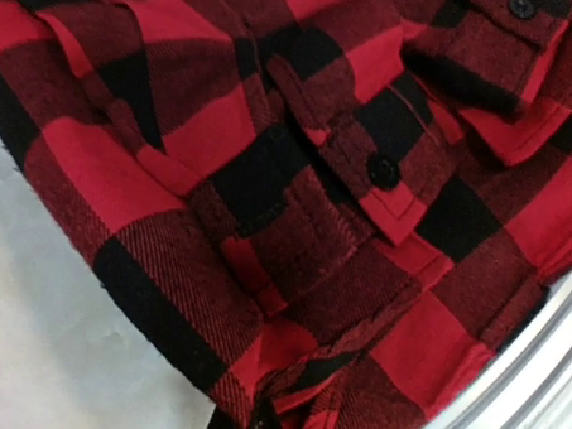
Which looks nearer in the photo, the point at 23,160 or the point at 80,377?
the point at 23,160

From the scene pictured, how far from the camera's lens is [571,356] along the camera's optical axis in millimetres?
201

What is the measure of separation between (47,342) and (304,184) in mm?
110

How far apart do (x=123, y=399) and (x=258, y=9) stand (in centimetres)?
15.6

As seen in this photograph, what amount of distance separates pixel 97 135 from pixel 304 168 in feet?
0.21

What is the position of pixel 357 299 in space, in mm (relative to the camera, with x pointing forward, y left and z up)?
(136, -23, -27)

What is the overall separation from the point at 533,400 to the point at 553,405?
2.1cm

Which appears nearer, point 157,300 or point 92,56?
point 157,300

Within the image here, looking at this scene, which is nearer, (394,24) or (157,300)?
(157,300)

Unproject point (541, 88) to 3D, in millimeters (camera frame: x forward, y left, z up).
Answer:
(151, -106, 49)

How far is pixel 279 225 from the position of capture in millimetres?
135

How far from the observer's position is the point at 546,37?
0.490 ft

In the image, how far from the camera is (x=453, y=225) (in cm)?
15.1

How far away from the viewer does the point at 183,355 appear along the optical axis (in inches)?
3.76

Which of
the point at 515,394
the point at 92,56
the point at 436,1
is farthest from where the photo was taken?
the point at 515,394

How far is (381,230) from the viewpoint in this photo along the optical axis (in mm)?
142

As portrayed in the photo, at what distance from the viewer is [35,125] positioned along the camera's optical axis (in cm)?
10.9

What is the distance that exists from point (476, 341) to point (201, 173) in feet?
0.37

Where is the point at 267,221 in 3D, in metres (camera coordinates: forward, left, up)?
(0.135, 0.006, -0.002)

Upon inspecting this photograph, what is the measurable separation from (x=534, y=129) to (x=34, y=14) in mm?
195

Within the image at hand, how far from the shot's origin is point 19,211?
138 millimetres

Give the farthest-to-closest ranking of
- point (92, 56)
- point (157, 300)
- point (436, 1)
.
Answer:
point (436, 1)
point (92, 56)
point (157, 300)

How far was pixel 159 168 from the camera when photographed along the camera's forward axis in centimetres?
12.9
